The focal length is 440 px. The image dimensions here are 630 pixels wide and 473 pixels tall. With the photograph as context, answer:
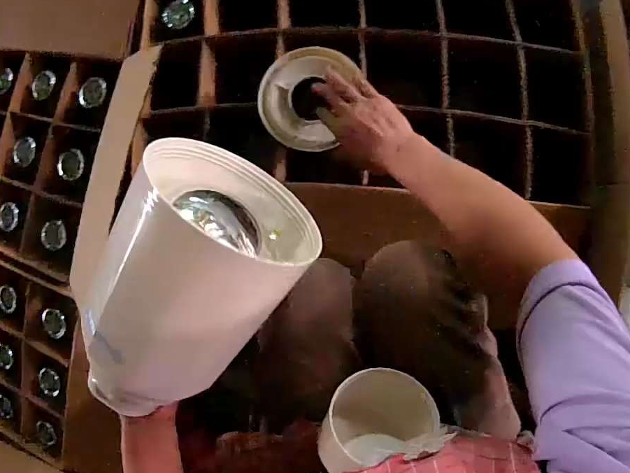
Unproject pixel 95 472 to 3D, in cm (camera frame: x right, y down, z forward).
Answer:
(-38.2, 41.9, 61.7)

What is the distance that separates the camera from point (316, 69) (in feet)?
1.728

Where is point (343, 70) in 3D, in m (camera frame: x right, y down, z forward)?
(0.040, -0.205, 0.511)

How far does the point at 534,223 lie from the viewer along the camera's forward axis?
35.0 cm

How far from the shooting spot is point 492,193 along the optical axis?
374mm

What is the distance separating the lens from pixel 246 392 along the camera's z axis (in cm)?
43.0

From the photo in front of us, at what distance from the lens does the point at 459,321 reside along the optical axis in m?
0.390

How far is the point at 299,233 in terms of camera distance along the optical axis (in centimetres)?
33.2

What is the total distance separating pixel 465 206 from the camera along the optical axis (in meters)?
0.390

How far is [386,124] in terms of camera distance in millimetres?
452

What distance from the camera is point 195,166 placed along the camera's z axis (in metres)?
0.310
